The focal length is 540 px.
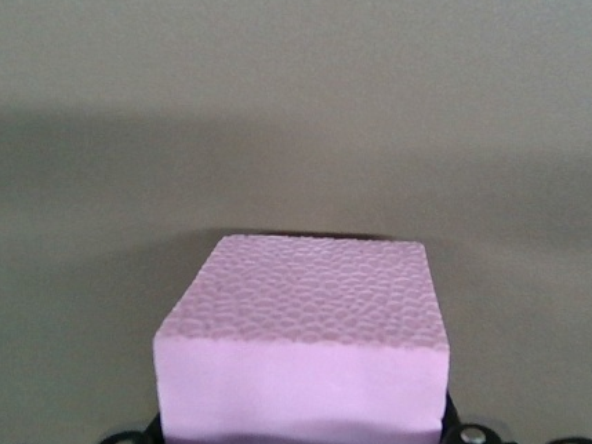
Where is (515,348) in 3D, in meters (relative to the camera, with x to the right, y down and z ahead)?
(0.080, 0.046, 0.190)

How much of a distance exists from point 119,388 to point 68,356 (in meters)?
0.022

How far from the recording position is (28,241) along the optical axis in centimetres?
19.2

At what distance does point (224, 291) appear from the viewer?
12.5 centimetres

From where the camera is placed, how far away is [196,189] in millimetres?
179

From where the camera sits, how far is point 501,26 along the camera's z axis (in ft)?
0.500

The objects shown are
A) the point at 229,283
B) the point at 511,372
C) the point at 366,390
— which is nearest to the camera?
the point at 366,390

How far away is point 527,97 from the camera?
159 mm

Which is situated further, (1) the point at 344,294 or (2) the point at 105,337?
(2) the point at 105,337

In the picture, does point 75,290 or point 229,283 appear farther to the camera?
point 75,290

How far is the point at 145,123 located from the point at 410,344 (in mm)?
112

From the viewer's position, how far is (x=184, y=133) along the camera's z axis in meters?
0.173

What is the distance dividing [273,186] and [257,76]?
1.40 inches

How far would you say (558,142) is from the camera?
0.163 meters

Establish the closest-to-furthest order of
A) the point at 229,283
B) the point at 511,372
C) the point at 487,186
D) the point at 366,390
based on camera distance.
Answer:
the point at 366,390, the point at 229,283, the point at 487,186, the point at 511,372

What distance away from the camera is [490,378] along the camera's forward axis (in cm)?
19.5

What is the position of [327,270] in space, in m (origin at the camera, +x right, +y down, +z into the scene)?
(0.008, 0.012, 0.137)

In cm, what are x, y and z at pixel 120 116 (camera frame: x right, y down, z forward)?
(-5.5, -3.4, 17.3)

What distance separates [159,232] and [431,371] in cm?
11.1

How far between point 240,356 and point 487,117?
4.24 inches

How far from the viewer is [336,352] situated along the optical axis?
0.104 m

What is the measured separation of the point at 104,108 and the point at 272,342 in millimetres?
106
